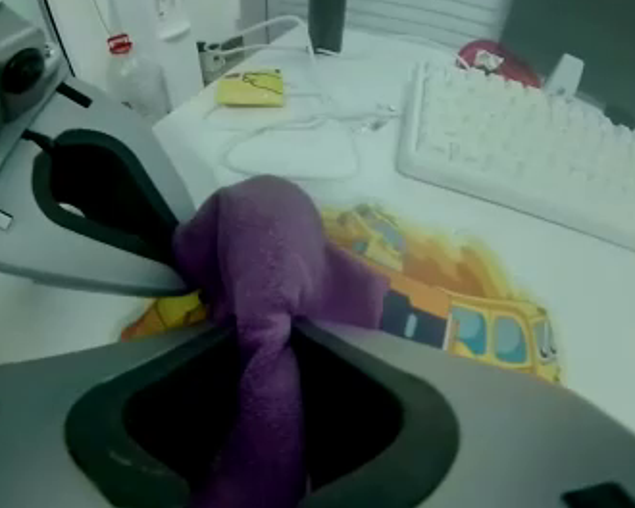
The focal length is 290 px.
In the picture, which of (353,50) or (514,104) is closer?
(514,104)

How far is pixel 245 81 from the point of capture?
238 mm

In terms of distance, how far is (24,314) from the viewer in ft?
0.40

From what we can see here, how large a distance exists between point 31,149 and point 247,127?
0.564ft

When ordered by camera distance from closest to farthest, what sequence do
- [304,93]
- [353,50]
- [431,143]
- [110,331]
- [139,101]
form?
[110,331], [431,143], [304,93], [353,50], [139,101]

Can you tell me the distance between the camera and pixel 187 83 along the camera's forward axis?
4.273 feet

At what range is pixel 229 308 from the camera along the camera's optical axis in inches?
4.51

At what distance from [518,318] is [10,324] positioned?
0.945ft

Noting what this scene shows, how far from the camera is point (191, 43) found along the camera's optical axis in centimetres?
117.9

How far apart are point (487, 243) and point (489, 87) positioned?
5.57 inches

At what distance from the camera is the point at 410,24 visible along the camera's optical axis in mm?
350

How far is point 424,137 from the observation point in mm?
188

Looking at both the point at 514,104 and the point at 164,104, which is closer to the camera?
the point at 514,104

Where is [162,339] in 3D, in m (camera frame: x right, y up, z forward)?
(-0.048, -0.030, 0.086)

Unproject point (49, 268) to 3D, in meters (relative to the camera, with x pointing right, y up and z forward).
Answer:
(-0.093, -0.011, 0.079)

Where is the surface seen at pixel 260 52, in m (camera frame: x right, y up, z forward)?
(-0.065, 0.253, 0.305)

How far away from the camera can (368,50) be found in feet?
1.08

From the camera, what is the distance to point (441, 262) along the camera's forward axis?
174 mm

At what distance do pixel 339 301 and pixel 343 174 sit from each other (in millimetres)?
102

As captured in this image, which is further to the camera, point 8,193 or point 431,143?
point 431,143

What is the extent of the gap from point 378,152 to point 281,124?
0.08m

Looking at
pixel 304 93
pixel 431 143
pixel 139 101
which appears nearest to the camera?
pixel 431 143

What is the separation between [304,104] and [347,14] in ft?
0.88
